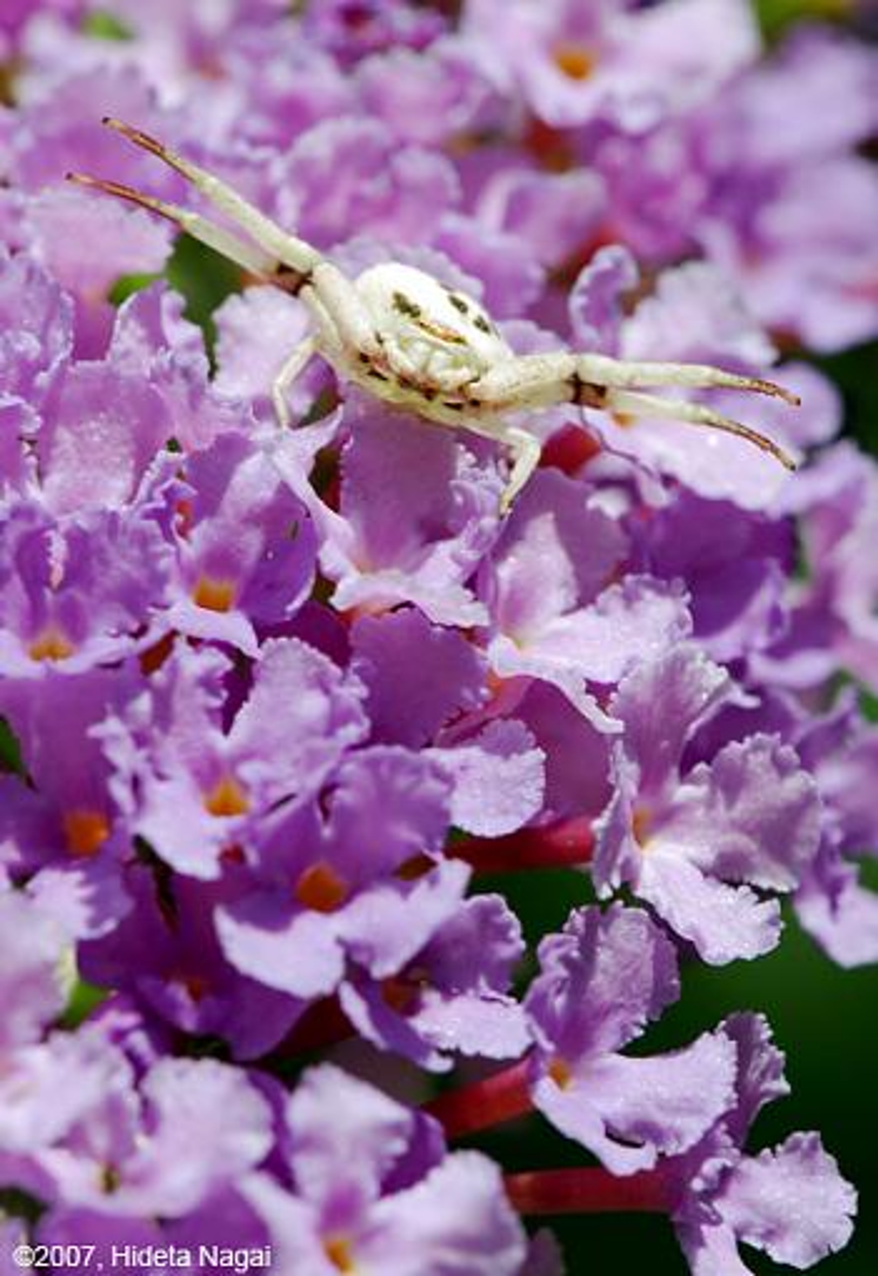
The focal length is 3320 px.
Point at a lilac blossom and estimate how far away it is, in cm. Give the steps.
Position in the image: (704, 814)
Edge pixels: (654, 661), (749, 954)
Apparent span = sqrt((749 - 654)^2 + (954 - 661)^2) = 308 px
Physical span ≈ 1.0 cm
Depth = focal length * physical span / apparent span = 3320 * 1.0 / 308 = 10.8 cm
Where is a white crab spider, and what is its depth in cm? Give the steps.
Position in the image: (428, 339)
Edge pixels: (68, 178), (789, 469)
Apparent span = sqrt((789 - 68)^2 + (469 - 178)^2) = 778 px
Physical span ≈ 2.5 cm
Depth = focal length * physical span / apparent span = 3320 * 2.5 / 778 = 10.7 cm
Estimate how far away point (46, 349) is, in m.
0.11
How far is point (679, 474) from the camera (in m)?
0.12
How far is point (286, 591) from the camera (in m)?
0.10
